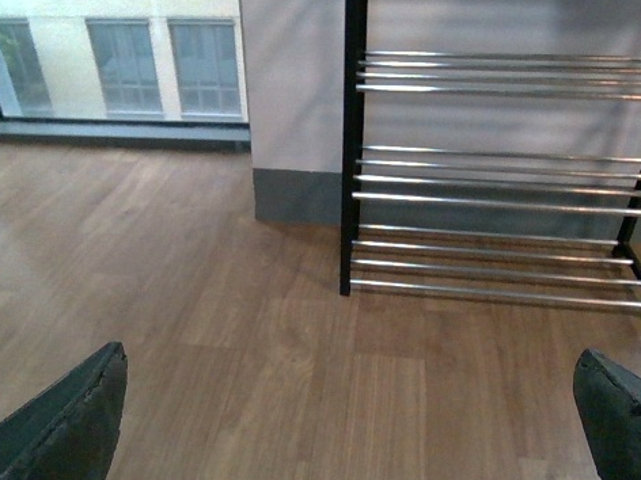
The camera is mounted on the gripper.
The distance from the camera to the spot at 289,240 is 1066mm.
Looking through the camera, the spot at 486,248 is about 1012mm away.
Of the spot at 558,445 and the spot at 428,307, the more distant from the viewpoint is the spot at 428,307.
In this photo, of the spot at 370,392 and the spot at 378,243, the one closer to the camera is the spot at 370,392.
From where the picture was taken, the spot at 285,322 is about 860mm away.
